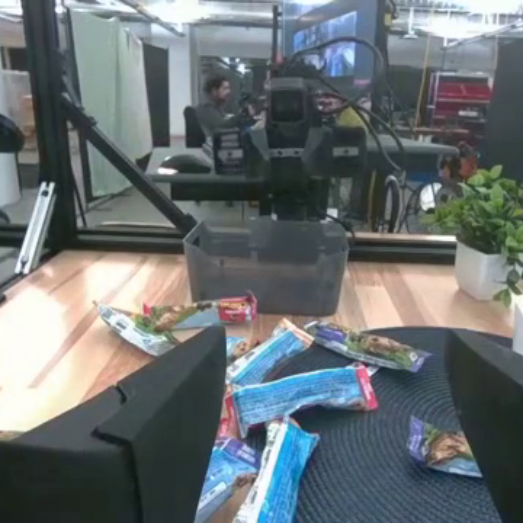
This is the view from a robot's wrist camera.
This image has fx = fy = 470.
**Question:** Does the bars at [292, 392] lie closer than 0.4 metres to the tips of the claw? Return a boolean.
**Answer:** true

